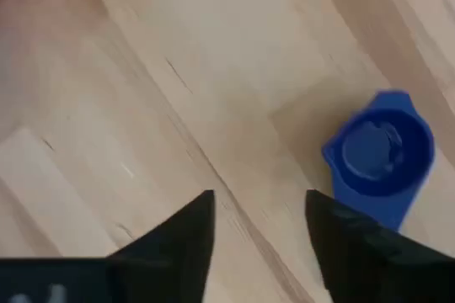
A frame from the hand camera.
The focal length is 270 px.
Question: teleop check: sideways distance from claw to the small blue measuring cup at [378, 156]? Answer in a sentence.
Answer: The arm's lateral step to align the jaws with the small blue measuring cup at [378, 156] is 72 mm to the right.

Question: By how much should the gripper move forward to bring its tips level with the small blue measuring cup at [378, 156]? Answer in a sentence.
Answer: The fingertips would come level with the small blue measuring cup at [378, 156] after a forward move of 53 mm.

